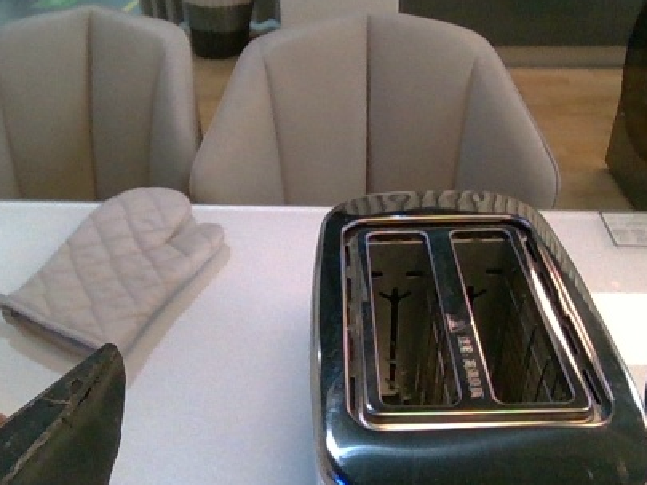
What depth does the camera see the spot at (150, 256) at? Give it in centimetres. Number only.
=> 66.8
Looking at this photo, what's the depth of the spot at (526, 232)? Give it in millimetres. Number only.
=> 408
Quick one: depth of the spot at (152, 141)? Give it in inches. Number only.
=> 37.6
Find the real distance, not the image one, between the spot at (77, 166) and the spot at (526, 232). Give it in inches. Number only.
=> 32.7
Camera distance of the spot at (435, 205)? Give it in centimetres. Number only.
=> 42.4
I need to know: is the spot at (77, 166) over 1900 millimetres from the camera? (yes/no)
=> no
